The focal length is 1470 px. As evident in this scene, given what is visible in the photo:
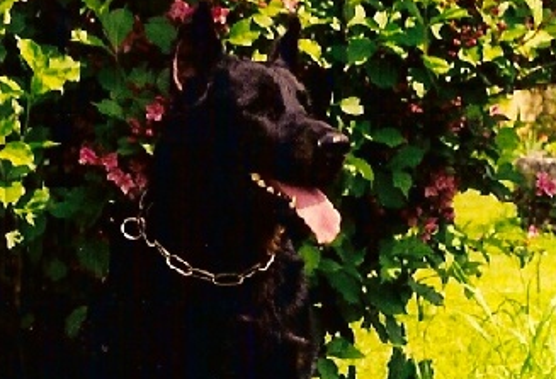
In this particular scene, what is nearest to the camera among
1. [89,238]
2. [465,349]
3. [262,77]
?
[262,77]

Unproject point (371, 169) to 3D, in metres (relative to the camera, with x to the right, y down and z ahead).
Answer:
(0.29, -0.06, 4.60)

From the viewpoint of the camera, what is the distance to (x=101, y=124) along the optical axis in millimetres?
4251

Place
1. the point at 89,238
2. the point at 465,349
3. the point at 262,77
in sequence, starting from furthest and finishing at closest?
1. the point at 465,349
2. the point at 89,238
3. the point at 262,77

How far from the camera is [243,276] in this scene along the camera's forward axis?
3.86m

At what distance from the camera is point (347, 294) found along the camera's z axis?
4709 mm

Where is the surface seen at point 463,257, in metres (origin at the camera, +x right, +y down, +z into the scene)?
(0.64, 0.23, 5.11)

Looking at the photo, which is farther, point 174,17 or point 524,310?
point 524,310

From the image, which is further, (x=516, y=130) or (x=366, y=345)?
(x=366, y=345)

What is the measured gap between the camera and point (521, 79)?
4905 millimetres

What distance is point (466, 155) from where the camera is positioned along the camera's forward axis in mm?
4938

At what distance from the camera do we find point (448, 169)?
16.0 feet

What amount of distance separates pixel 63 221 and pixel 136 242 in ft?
1.83

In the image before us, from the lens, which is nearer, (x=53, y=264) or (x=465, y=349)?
(x=53, y=264)

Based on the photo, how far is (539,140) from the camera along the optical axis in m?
16.6

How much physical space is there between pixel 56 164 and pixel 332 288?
3.55ft

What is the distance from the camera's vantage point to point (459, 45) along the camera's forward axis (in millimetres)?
4598

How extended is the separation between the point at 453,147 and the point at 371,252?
0.45 metres

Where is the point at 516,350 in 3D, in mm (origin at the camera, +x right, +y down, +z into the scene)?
(1042, 708, 6504)

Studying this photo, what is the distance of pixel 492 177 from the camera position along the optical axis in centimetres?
508

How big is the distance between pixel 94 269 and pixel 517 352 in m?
2.67

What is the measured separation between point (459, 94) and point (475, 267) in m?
0.69

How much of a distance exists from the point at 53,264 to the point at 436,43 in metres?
1.38
